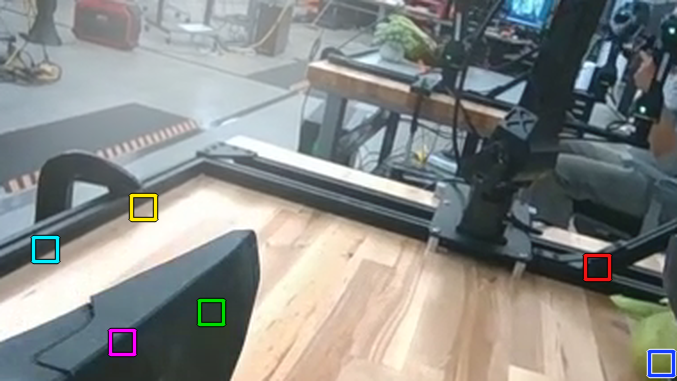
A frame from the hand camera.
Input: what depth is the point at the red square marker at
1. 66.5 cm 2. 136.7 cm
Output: 1. 66.5 cm
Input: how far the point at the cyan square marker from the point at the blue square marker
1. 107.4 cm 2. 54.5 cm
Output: 2. 54.5 cm
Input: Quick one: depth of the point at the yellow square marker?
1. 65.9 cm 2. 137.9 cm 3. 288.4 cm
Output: 1. 65.9 cm
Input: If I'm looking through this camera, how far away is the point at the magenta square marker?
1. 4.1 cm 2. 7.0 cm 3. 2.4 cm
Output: 2. 7.0 cm
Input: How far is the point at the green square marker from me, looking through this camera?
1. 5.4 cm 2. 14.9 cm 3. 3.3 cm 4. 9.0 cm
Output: 4. 9.0 cm
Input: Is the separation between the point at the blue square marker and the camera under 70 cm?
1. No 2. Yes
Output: 2. Yes
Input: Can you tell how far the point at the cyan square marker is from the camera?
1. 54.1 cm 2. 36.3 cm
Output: 1. 54.1 cm
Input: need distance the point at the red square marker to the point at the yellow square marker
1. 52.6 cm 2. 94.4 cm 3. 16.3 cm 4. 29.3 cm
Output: 1. 52.6 cm
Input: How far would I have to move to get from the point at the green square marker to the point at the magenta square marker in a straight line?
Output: 2.1 cm
